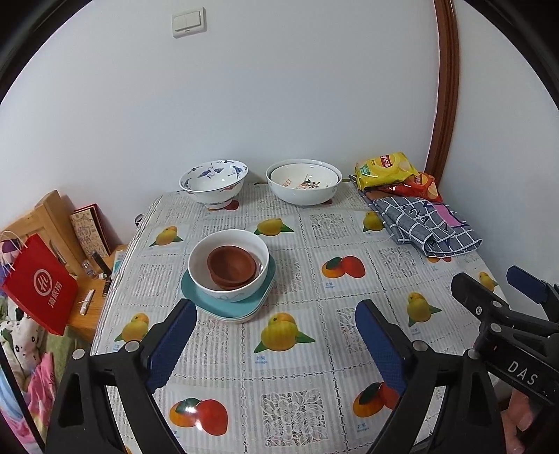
What is the depth value of the spot at (250,400)? No need to be exact.
Depth: 0.22 metres.

Please report the distance between the lens and the spot at (293,231). No need to be exact.
Its depth is about 0.46 metres.

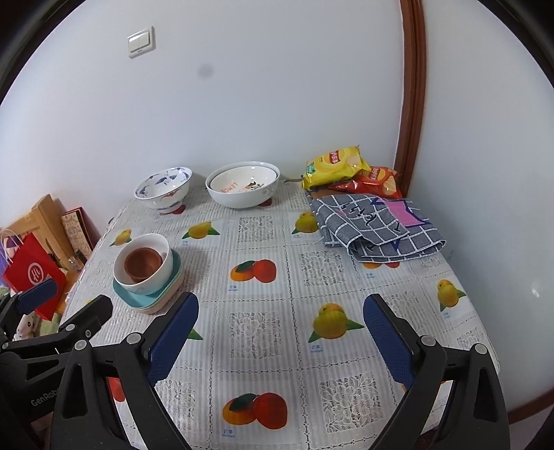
What is the depth value of the spot at (461,258)? No need to be exact.
Depth: 0.43 metres.

Please report the distance between the lens and the spot at (214,101). No need to be exact.
Its depth is about 0.49 metres.

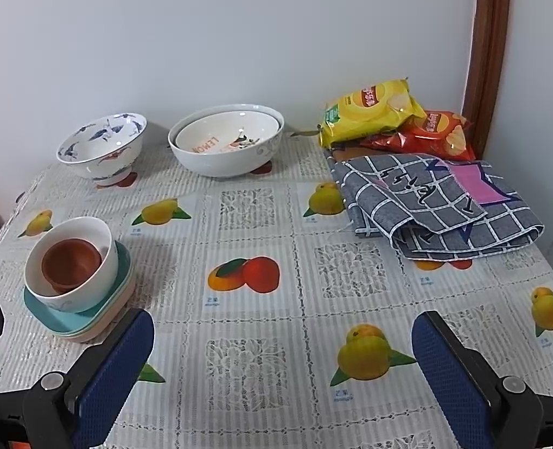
What is the depth value of the spot at (501,169)? No need to be exact.
Depth: 0.60 metres.

Please report the distance between the lens and the spot at (98,178). No need to be exact.
Its depth is about 0.51 metres.

